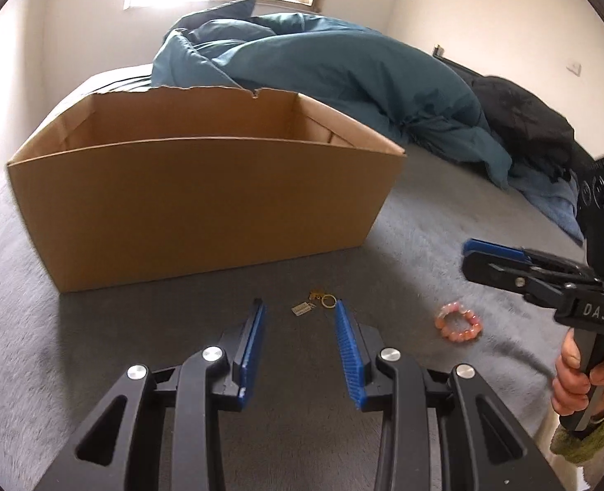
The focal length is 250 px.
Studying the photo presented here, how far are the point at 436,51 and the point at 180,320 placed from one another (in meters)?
2.037

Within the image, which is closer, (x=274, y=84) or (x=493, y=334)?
(x=493, y=334)

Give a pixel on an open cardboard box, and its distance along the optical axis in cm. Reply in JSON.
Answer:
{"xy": [198, 200], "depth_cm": 14.0}

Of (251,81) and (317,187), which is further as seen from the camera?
(251,81)

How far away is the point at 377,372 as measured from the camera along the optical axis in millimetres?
73

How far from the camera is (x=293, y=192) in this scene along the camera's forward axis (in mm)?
169

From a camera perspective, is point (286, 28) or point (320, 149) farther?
point (286, 28)

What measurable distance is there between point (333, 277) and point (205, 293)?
0.109 m

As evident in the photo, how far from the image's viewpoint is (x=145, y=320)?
144 mm

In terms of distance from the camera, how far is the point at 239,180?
143mm

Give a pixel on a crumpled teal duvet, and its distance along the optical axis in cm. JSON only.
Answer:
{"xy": [338, 72], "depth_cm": 41.9}

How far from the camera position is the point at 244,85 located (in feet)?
1.341

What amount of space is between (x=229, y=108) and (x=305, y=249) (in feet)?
0.736

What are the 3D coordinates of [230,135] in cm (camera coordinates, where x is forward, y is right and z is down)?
(32.3, -10.0, -15.5)

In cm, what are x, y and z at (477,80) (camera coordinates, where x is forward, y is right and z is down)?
(74.9, 79.0, -73.8)

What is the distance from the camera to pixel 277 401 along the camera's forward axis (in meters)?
0.131

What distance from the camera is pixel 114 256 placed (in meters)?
0.135

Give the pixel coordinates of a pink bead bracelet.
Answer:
(459, 322)

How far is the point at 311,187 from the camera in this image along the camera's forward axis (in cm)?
17.4

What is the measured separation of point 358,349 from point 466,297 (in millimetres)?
223
